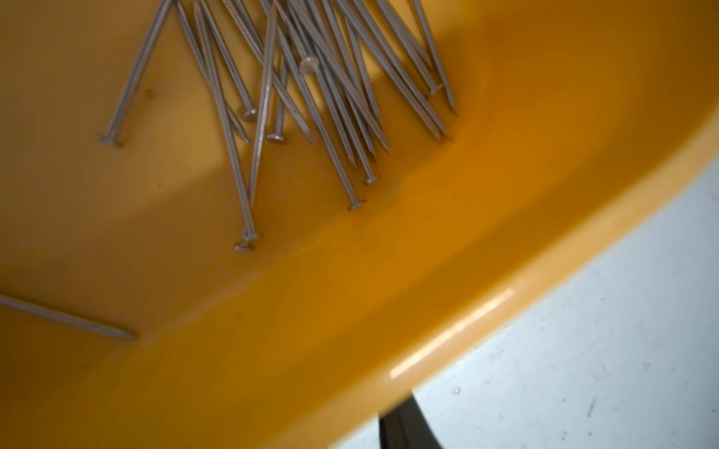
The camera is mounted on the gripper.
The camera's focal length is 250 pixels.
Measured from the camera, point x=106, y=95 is 80 millimeters away.
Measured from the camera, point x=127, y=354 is 83 millimeters away.
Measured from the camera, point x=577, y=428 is 114 millimeters away.
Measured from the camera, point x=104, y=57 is 79 millimeters away.
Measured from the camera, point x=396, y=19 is 88 millimeters away.
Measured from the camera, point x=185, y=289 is 86 millimeters away.
